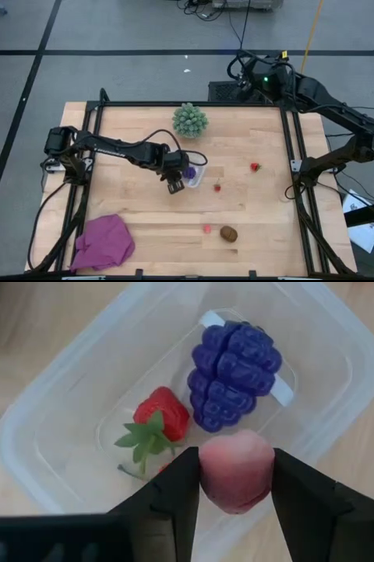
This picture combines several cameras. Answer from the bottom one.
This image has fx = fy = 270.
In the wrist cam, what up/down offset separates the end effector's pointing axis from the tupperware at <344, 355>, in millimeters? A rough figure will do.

up by 32 millimeters

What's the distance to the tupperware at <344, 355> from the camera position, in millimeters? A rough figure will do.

183 millimeters

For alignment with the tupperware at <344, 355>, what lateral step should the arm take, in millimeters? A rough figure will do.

right by 79 millimeters

